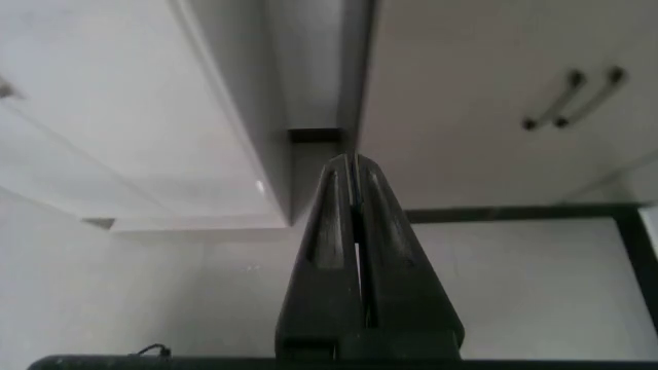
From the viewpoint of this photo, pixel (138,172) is 64.8 cm away.
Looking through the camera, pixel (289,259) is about 98.7 cm away.
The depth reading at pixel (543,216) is 105.2 cm.
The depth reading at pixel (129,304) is 94.4 cm.
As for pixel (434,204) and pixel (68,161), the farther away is pixel (434,204).
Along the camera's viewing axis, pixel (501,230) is 103.3 cm out.
